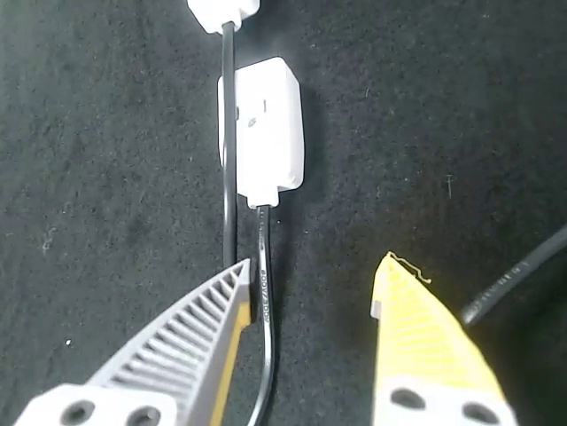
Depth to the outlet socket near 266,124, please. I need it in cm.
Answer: About 15 cm.
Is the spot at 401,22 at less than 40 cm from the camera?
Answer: Yep.
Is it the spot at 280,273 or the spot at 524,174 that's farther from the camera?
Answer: The spot at 280,273.
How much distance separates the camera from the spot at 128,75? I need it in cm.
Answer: About 21 cm.
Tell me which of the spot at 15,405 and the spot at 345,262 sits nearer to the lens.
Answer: The spot at 345,262.
